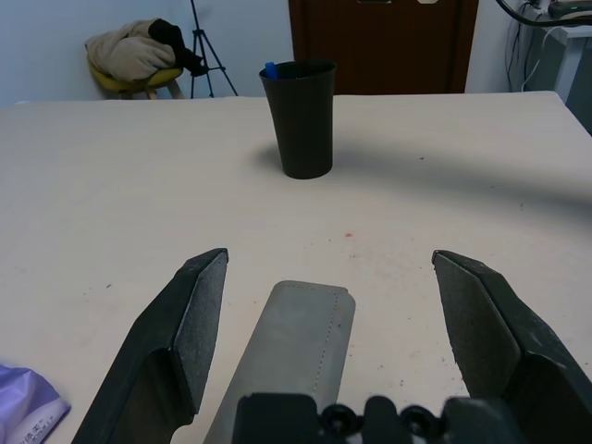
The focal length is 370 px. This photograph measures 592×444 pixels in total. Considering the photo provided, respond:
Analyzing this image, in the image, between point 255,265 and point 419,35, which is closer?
point 255,265

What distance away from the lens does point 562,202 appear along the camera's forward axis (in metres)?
0.322

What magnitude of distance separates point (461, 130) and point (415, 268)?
0.909 ft

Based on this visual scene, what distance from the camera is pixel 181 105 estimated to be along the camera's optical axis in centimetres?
72.7

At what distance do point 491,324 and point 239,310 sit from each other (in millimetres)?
205

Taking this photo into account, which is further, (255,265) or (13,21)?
(13,21)

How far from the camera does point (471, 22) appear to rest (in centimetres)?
172.1

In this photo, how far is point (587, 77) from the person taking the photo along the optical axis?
1.299 meters

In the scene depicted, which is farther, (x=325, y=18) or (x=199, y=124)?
(x=325, y=18)

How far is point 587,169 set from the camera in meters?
0.360

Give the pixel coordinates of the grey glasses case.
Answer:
(294, 356)

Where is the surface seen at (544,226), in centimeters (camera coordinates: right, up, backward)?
(20.6, -0.3, -29.9)

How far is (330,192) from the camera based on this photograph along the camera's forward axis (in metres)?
0.385

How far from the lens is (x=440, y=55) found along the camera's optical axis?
6.089 feet

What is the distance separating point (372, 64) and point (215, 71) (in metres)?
0.944

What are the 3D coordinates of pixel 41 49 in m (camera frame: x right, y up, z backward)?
(-0.966, 0.656, -1.355)

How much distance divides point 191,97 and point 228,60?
0.330 meters

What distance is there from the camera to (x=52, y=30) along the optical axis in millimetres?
1380
